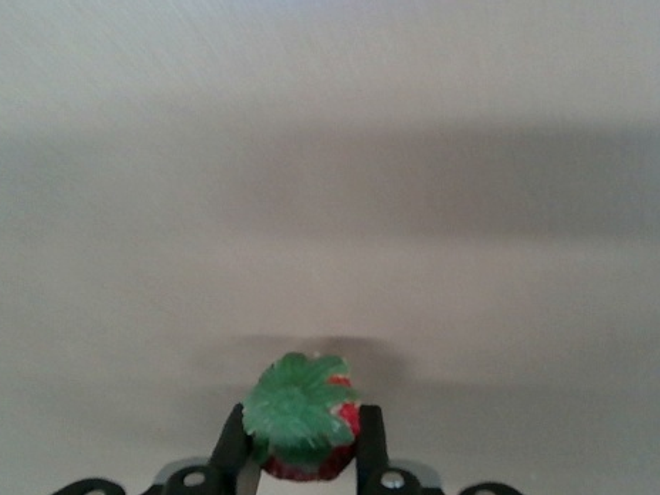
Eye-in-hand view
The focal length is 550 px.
[INFO] estimated 3D distance, pixel (323, 64) to pixel (108, 4): 0.06 metres
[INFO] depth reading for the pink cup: Pink cup not visible
[INFO] pixel (63, 440) range from camera: 0.18 metres
